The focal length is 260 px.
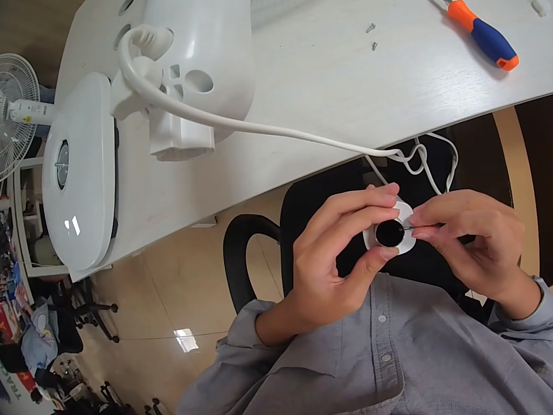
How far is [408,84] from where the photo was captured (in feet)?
0.75

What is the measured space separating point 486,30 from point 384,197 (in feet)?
0.78

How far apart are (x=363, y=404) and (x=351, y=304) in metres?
0.11

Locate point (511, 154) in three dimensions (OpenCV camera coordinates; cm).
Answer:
(45.1, -10.6, 34.5)

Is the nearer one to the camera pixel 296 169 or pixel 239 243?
pixel 296 169

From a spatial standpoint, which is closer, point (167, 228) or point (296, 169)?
point (296, 169)

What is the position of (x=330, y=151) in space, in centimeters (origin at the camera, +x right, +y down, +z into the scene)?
(5.7, -5.9, 26.7)

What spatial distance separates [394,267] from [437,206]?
332 millimetres

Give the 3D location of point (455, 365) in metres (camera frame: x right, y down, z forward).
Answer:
(0.190, 0.186, 0.201)

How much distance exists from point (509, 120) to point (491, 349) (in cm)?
45.7

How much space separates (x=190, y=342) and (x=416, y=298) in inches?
57.42

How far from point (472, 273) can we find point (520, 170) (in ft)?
1.30

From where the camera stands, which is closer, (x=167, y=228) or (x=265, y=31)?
(x=265, y=31)

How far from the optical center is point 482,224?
127 mm

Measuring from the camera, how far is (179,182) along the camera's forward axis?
33.2 centimetres

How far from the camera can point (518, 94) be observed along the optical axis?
0.18 meters

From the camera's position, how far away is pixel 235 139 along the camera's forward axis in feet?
0.98

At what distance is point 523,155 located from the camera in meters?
0.35

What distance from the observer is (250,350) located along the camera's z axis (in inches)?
12.16

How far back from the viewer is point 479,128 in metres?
0.67

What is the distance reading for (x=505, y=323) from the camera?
234mm
